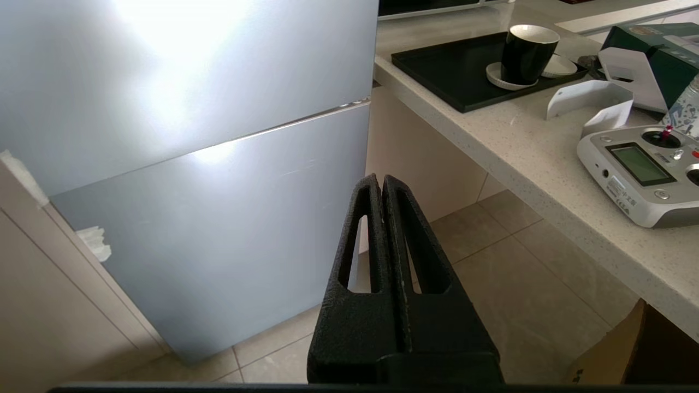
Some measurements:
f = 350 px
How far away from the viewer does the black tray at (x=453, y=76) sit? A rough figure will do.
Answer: Roughly 0.73 m from the viewpoint.
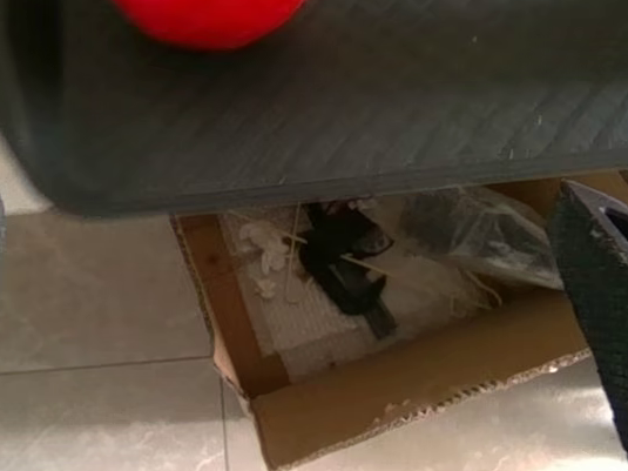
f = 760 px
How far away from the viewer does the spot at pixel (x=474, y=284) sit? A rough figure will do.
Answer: Roughly 1.09 m from the viewpoint.
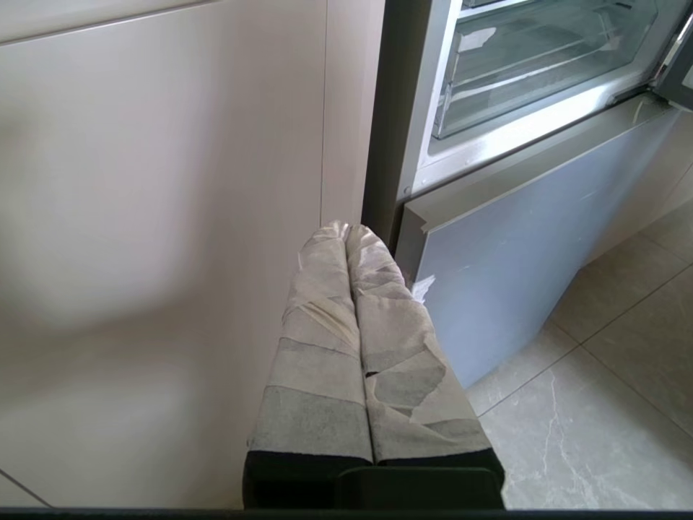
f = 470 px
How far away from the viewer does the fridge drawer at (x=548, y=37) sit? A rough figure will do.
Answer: Roughly 0.66 m from the viewpoint.
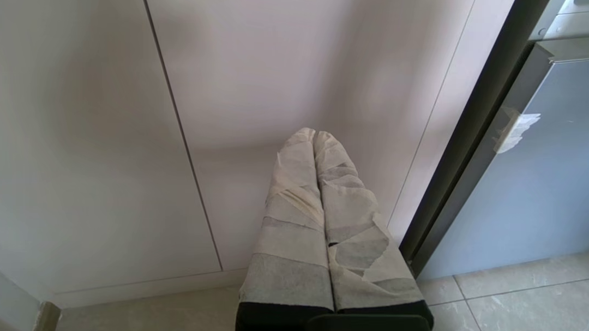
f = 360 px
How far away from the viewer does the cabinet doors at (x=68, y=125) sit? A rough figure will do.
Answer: Roughly 0.54 m from the viewpoint.
